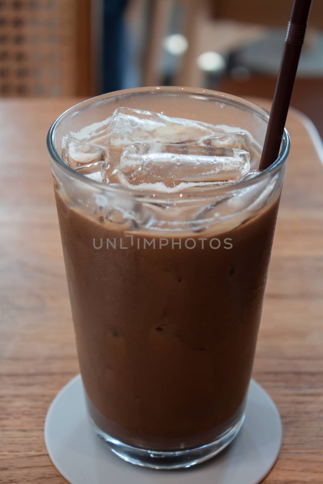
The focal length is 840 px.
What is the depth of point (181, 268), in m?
0.29
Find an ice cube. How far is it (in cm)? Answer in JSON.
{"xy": [180, 165], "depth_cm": 31.6}
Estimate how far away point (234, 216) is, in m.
0.29
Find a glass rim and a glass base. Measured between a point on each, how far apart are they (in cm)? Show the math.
Glass rim: pixel (184, 192), depth ≈ 29.6 cm
Glass base: pixel (169, 457), depth ≈ 34.1 cm
Offset in the image plane ≈ 10.5 cm
Depth offset = 34.1 - 29.6 = 4.5 cm
Distance = √(offset in the image plane² + depth offset²) = √(10.5² + 4.5²) = 11.4 cm
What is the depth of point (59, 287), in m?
0.44
